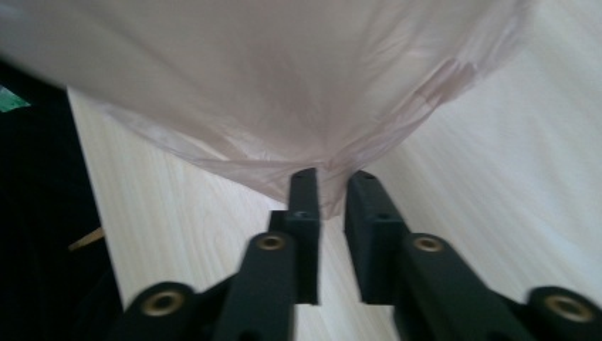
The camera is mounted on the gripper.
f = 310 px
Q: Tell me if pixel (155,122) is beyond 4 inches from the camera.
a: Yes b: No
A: a
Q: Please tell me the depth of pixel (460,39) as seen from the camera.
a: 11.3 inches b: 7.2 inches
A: b
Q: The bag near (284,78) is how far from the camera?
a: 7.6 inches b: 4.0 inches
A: a
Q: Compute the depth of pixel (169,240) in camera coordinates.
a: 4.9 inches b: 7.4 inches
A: b
